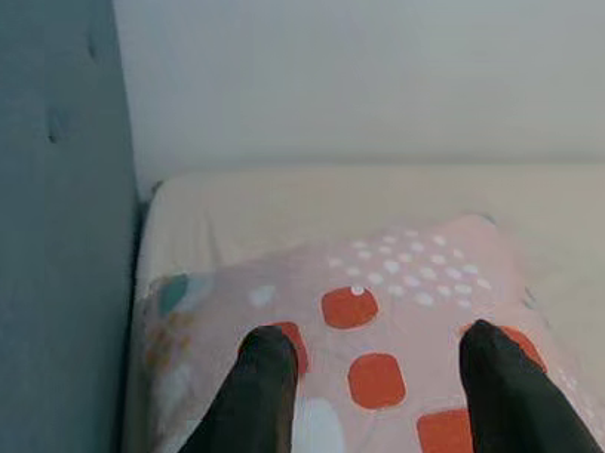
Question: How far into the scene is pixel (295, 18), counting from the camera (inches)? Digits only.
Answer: 31.4

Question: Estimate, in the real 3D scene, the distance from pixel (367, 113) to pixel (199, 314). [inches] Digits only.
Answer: 18.7

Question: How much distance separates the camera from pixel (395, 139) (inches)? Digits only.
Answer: 35.2

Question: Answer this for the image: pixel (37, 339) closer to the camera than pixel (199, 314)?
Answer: Yes.

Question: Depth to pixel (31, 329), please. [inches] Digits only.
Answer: 12.0

